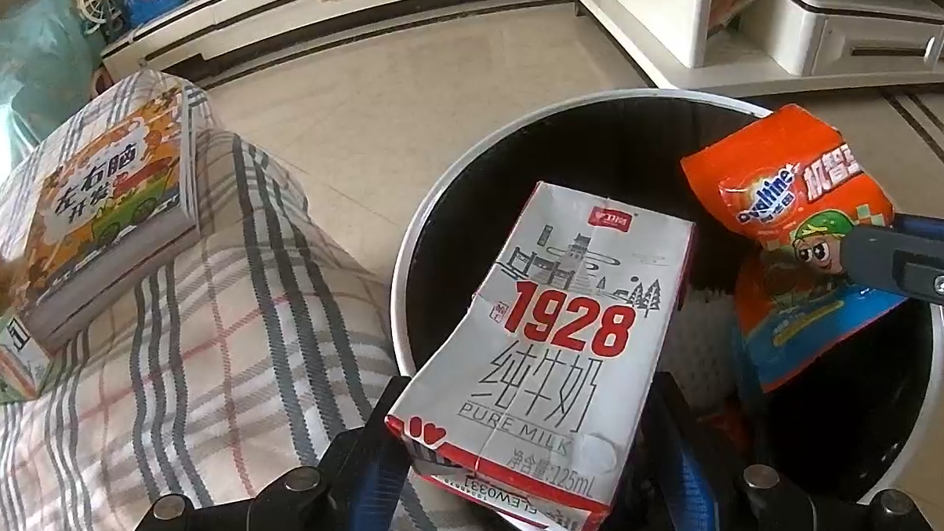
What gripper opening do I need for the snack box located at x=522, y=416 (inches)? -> roughly 1.7 in
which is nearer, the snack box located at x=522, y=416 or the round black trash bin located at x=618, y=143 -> The snack box, I think.
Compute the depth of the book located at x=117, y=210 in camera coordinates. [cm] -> Around 20.3 cm.
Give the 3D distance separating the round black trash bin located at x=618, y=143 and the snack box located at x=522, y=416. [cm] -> About 16.8 cm apart.
